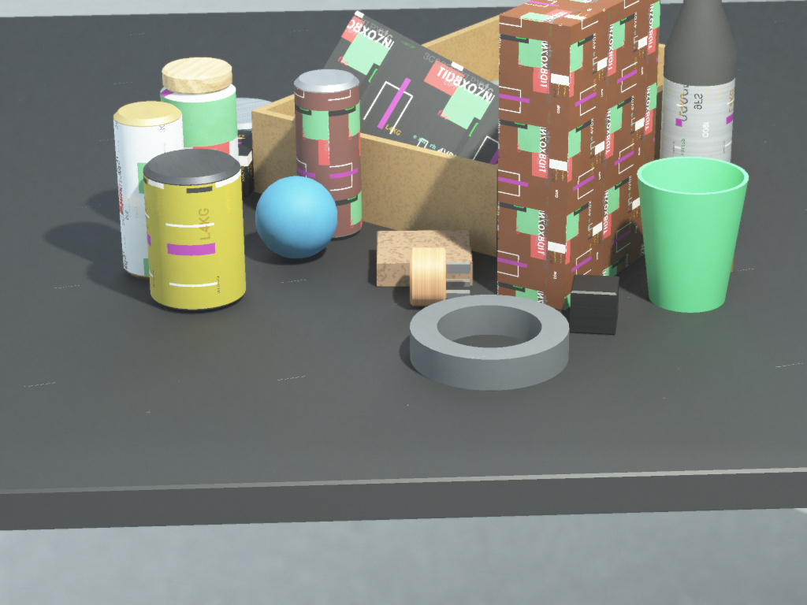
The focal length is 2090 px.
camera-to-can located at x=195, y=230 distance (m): 1.6
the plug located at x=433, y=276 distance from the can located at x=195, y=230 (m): 0.2
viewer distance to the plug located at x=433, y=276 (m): 1.6
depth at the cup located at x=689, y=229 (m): 1.6
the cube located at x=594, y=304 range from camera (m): 1.5
